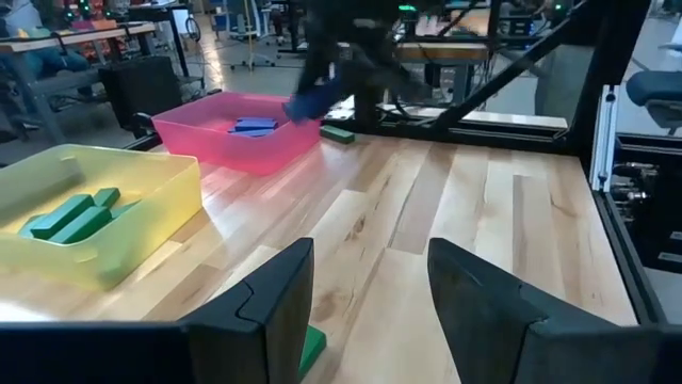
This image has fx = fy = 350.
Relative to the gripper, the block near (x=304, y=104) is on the left.
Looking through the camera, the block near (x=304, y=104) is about 14.0 inches away.
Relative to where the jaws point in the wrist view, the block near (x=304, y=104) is 0.9 inches up.
